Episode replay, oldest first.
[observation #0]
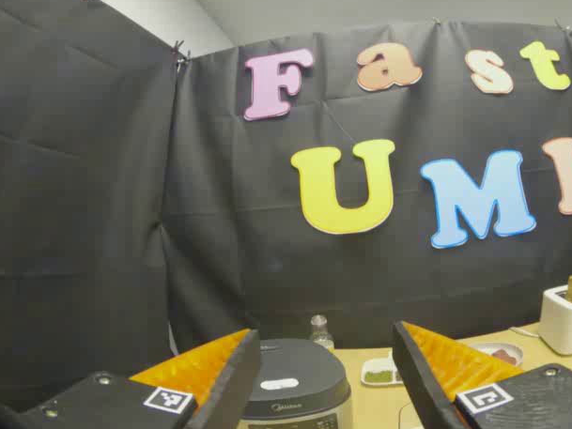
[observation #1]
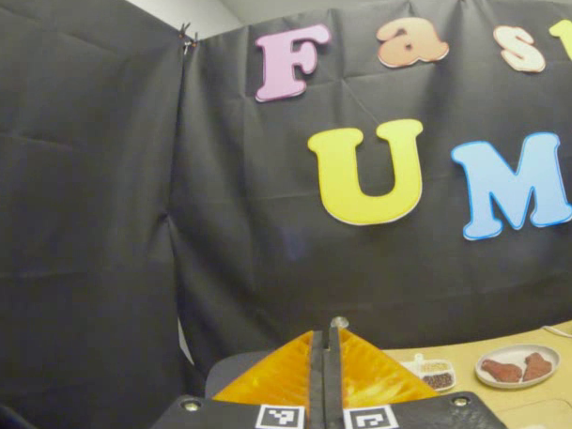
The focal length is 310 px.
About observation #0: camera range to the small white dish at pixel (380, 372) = 69 centimetres.
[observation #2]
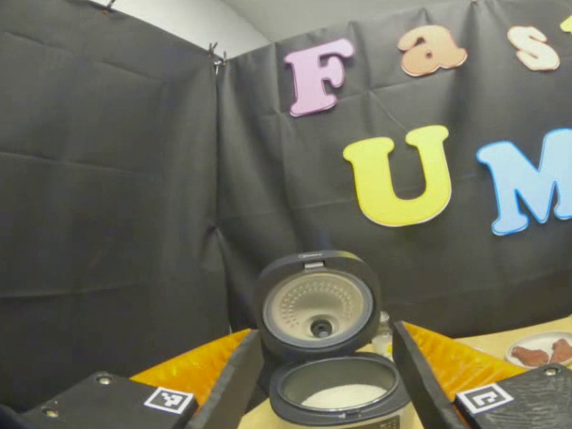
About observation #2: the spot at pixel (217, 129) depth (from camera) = 130 centimetres.
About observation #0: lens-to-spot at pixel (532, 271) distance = 73 centimetres.
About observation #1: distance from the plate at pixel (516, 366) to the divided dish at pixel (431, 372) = 22 centimetres.
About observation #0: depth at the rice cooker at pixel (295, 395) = 32 centimetres.
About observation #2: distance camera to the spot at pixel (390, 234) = 91 centimetres.
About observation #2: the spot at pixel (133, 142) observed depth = 94 centimetres.
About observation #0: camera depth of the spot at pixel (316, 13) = 230 centimetres.
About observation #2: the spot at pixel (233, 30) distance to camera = 231 centimetres.
